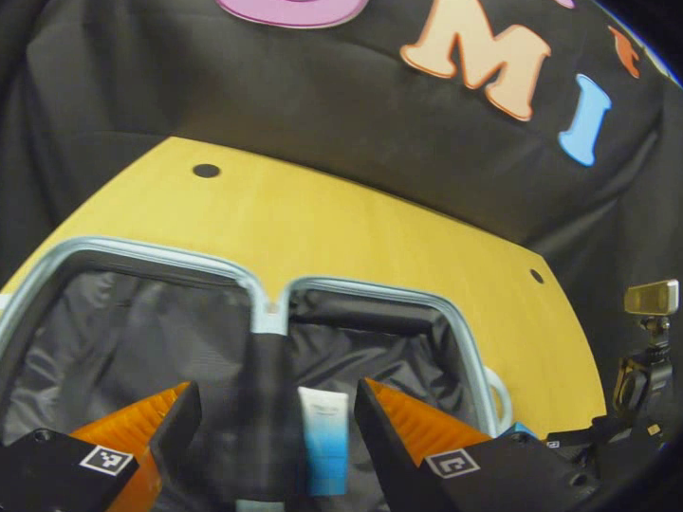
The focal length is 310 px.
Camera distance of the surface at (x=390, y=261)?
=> 48.6cm
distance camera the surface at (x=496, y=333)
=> 45.8cm
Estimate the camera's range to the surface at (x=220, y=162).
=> 53.0cm
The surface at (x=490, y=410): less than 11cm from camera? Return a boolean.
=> False
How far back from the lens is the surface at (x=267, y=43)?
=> 40.1cm
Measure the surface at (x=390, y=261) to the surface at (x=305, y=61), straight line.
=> 42.6cm
